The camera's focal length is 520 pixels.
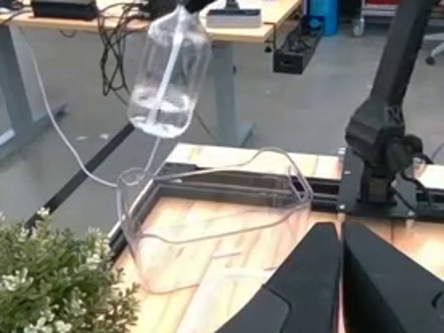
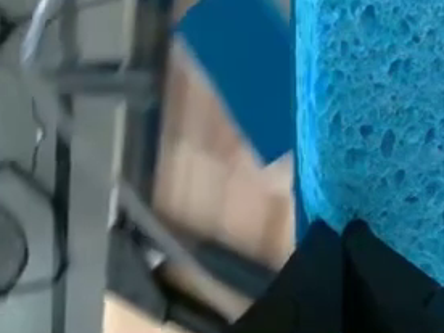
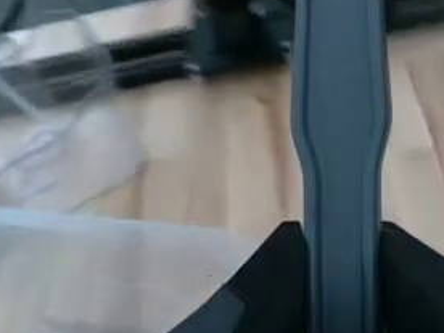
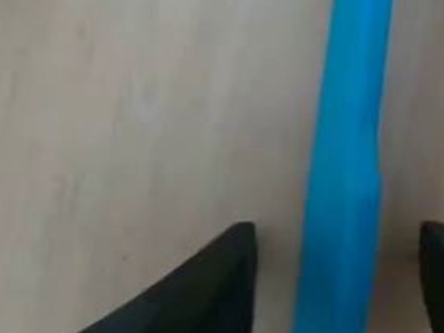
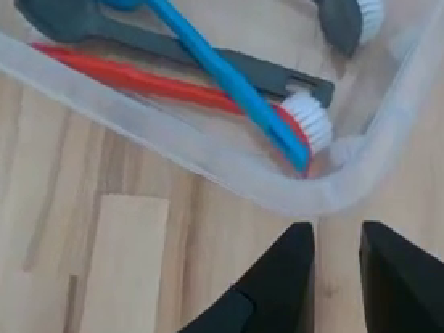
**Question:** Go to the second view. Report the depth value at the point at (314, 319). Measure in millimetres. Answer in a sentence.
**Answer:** The point at (314, 319) sits about 65 mm away.

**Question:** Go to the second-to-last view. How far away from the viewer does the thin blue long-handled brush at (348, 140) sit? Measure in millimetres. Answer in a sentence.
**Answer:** It's roughly 95 mm from the lens.

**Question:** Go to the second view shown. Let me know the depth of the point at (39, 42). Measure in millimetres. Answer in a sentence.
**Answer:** It's roughly 280 mm from the lens.

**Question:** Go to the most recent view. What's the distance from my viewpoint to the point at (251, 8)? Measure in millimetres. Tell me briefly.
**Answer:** Close to 351 mm.

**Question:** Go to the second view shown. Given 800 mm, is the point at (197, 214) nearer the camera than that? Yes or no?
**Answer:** yes

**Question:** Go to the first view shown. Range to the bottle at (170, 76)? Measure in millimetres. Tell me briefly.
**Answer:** Looks like 569 mm.

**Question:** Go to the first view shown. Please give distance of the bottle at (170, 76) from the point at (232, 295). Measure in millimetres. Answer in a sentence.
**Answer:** It's about 301 mm.

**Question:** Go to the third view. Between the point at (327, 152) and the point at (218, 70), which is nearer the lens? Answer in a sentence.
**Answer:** The closer one is the point at (327, 152).

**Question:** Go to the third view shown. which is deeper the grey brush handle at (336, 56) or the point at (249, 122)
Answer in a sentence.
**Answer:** It would be the point at (249, 122).

